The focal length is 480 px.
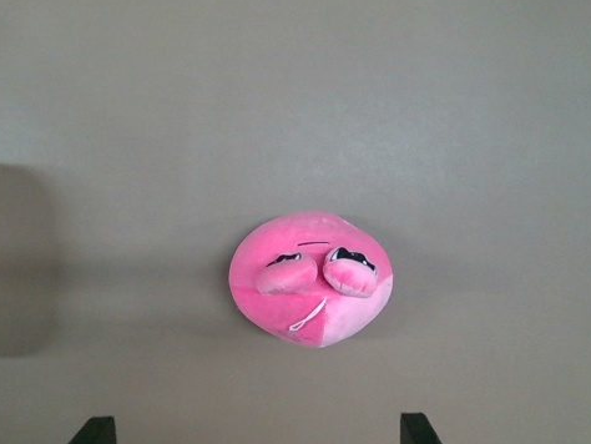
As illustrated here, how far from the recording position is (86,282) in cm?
63.2

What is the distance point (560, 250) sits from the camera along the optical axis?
63.4cm

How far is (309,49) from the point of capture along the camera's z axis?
61.9 cm

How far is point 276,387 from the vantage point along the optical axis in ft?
2.103

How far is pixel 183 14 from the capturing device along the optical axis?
2.017ft

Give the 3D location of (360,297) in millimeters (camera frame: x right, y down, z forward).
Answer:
(61, 71, 452)

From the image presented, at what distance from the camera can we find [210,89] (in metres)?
0.621

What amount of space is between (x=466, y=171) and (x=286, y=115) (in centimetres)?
24.4

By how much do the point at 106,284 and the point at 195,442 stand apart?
0.246m

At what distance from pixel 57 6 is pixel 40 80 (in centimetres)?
9.3

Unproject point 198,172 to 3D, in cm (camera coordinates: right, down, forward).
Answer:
(-12.5, -6.3, 62.6)

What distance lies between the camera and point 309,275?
448mm

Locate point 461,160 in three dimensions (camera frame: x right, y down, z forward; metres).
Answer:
(0.214, -0.079, 0.628)

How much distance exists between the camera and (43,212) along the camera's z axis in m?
0.626

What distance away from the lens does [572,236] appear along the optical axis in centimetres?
63.3

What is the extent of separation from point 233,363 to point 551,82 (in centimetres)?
55.0

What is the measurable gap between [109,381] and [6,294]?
6.99 inches

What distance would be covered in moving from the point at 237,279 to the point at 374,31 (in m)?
0.355
